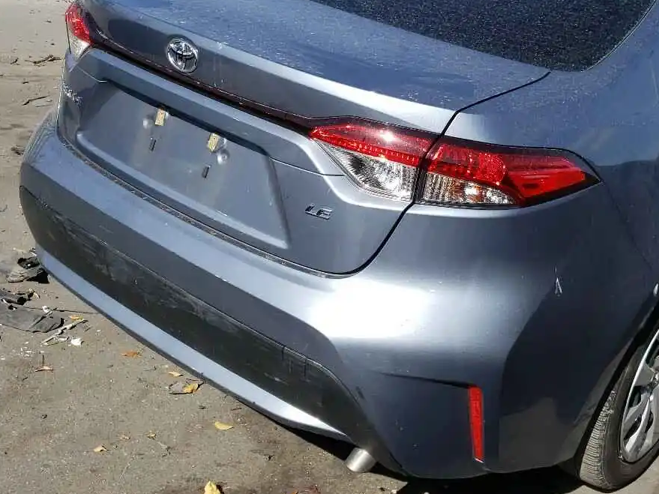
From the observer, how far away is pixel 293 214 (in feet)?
7.87

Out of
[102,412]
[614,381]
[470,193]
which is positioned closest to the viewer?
[470,193]

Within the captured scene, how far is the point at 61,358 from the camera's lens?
11.7 ft

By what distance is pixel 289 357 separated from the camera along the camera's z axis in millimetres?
2426

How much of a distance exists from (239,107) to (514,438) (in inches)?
42.4

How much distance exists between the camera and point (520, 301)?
231cm

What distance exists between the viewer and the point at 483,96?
230cm

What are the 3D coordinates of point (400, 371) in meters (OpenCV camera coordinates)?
(0.17, 0.29, 2.32)

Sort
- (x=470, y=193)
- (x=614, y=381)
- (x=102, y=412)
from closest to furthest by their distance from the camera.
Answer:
1. (x=470, y=193)
2. (x=614, y=381)
3. (x=102, y=412)

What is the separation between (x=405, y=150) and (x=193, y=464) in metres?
1.35

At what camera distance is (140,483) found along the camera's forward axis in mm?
2972

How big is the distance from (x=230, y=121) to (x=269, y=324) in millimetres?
515

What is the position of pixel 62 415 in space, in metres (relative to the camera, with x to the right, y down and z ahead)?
(-0.83, 0.53, 3.25)

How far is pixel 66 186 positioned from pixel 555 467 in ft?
5.77

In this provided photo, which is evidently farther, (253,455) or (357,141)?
(253,455)

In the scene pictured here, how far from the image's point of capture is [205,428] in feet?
10.7

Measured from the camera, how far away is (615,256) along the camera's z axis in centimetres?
247

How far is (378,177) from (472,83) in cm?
34

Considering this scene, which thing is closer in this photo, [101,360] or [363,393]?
[363,393]

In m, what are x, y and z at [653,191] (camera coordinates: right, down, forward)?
(0.87, -0.15, 2.57)

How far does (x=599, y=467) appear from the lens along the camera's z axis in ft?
9.38

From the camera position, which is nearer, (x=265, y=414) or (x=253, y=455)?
(x=265, y=414)

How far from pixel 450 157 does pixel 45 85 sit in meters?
5.17
